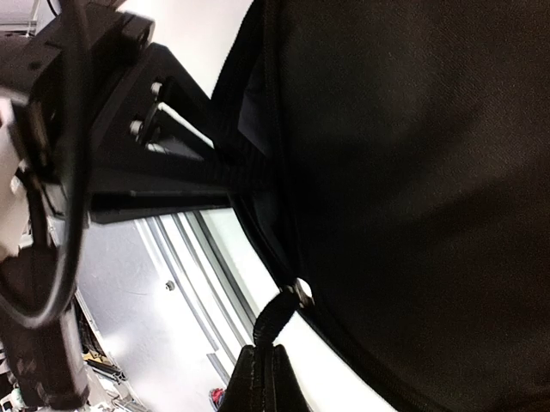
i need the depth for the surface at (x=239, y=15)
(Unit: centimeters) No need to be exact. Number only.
19
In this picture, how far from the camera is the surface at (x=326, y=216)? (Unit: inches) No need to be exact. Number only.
6
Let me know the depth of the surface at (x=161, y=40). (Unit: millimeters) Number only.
244
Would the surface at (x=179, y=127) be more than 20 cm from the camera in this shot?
no
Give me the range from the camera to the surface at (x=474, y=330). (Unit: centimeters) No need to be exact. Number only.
11
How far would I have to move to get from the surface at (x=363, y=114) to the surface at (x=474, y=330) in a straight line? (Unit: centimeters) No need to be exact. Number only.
11
